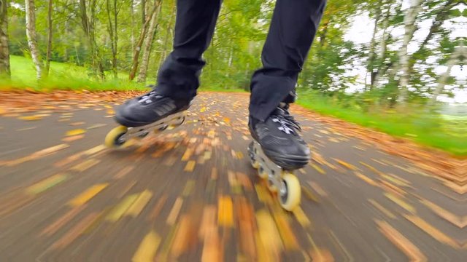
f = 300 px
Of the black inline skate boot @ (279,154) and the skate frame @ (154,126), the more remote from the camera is the skate frame.
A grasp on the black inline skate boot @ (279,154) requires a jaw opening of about 4.7 inches.
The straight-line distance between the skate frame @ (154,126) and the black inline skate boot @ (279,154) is 14.5 inches.
